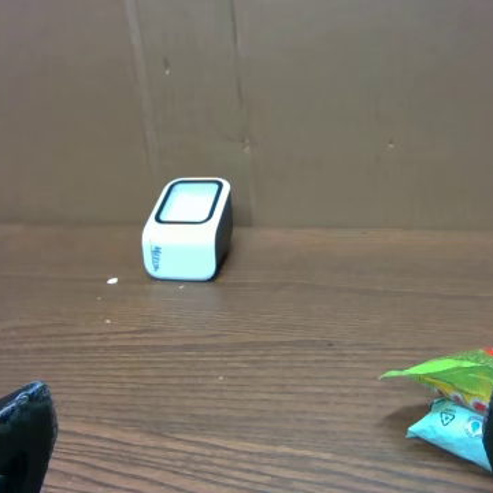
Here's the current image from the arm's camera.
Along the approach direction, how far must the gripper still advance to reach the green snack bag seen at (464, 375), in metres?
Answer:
0.137 m.
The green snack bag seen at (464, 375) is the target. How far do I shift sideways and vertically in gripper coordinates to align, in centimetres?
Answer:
11.7 cm to the right and 11.0 cm down.
